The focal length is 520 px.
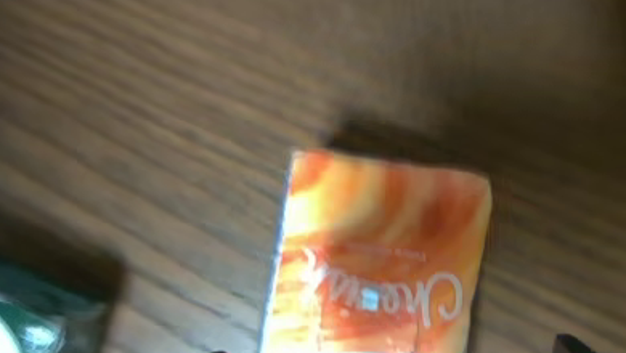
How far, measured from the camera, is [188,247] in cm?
16.9

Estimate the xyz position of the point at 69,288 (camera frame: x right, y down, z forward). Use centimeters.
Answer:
(-7.7, 3.6, 17.6)

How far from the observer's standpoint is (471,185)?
0.419 ft

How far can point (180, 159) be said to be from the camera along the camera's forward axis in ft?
0.563

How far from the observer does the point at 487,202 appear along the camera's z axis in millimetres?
128

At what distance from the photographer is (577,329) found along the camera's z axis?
0.471 feet

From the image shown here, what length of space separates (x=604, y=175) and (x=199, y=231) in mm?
125

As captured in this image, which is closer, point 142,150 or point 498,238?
point 498,238

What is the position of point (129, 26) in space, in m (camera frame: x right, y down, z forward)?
(-0.058, -0.048, 0.178)

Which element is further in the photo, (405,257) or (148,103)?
(148,103)

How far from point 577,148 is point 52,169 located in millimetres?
166

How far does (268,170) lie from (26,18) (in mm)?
96

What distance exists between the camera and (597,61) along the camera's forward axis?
147mm

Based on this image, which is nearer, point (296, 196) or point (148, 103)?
point (296, 196)

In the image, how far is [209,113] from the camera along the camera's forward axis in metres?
0.171

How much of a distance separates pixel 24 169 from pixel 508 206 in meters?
0.155

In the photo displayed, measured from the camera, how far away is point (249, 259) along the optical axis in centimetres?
16.5

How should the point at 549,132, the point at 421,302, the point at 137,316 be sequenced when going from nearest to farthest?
the point at 421,302 → the point at 549,132 → the point at 137,316

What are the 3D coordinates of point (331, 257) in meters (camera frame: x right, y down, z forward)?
(0.005, 0.020, 0.130)

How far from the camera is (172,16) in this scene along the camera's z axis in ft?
0.575

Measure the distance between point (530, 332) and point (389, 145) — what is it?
2.78 inches

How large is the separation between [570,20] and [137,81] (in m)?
0.136

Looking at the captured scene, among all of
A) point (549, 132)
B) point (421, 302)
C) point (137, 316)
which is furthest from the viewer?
point (137, 316)
